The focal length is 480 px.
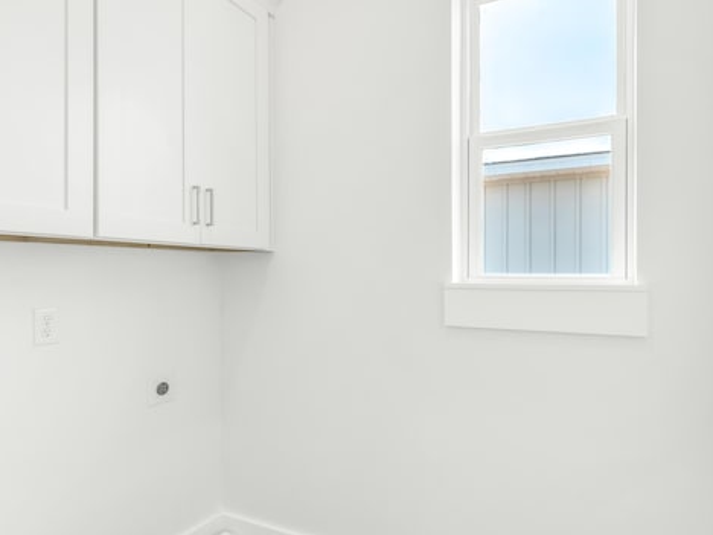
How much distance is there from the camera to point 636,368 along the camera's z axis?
1.42 metres

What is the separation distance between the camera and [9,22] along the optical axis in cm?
121

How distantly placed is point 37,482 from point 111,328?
53 cm

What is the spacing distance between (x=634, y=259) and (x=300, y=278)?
1.22 m

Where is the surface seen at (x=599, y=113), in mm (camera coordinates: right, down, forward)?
(800, -504, 1582)

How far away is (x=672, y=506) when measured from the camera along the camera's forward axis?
1.37 m

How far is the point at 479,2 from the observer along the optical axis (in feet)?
5.85

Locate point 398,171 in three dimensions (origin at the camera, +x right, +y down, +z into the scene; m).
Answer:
(0.16, -0.35, 1.81)

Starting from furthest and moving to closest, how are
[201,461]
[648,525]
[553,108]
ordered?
[201,461], [553,108], [648,525]

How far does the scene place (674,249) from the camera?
1.38 m

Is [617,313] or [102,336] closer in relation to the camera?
[617,313]

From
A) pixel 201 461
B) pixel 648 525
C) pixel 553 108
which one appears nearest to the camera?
pixel 648 525

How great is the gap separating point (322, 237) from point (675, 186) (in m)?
1.22

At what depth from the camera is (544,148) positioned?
5.48ft

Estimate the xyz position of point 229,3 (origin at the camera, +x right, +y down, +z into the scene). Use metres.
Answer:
(-0.47, -0.98, 1.87)

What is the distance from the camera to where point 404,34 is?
1.81 metres

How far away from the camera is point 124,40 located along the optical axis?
147 cm

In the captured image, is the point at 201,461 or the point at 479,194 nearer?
the point at 479,194

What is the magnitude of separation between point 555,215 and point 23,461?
6.16 feet

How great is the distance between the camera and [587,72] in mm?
1610

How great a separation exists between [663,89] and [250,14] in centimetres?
151

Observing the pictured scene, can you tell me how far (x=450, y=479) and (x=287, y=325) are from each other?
0.88 m

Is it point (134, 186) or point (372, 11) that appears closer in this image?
point (134, 186)
